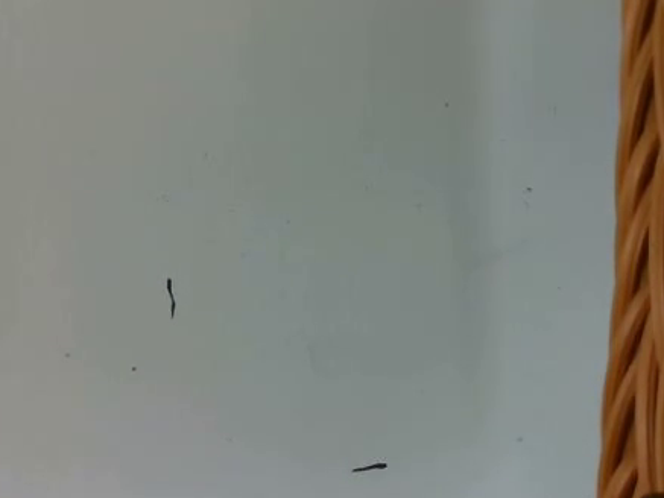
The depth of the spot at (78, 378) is 31.3cm.
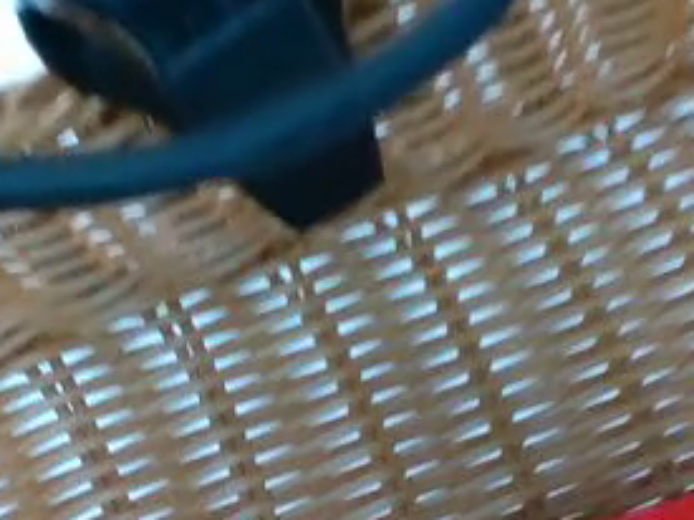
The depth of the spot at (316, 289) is 45.9cm.
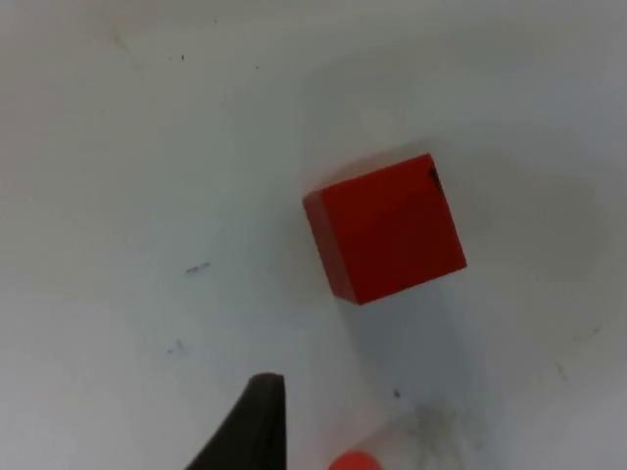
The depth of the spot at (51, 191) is 26.2cm.
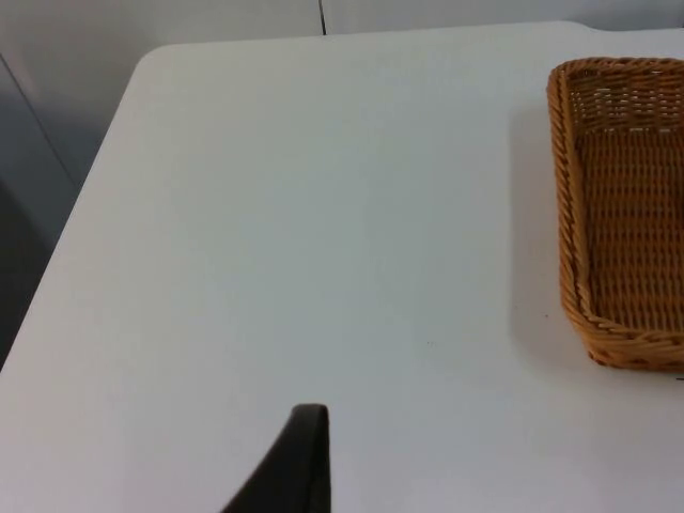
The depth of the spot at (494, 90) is 65.3cm.
